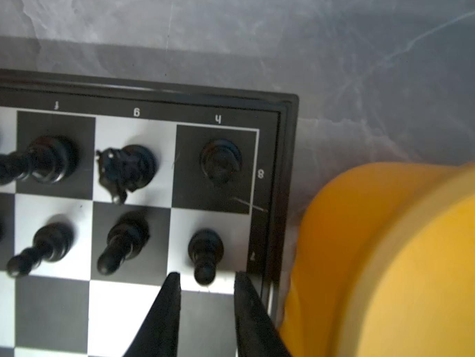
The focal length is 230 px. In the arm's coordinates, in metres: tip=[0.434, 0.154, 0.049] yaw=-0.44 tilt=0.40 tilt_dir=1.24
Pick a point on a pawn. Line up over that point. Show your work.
Pawn: pixel (205, 253)
Going straight down, the gripper lands at: (206, 247)
Error right in the image: about 0.000 m
Error up in the image: about 0.011 m, after correcting for the viewing angle (in raw pixels, the point is below the landing spot)
Image right, in the arm's axes = (cos(yaw), sin(yaw)) = (cos(-0.44), sin(-0.44)) = (0.905, -0.426)
Image up, in the arm's axes = (-sin(yaw), cos(yaw)) = (0.426, 0.905)
Move = error right * image right + error up * image up = 0.000 * (0.905, -0.426) + 0.011 * (0.426, 0.905) = (0.005, 0.010) m
New position = tip + move = (0.434, 0.154) + (0.005, 0.010) = (0.439, 0.164) m
Length of the move = sqrt(0.005^2 + 0.010^2) = 0.011 m
Lined up already (within 0.02 m)? 0.011 < 0.02, so yes
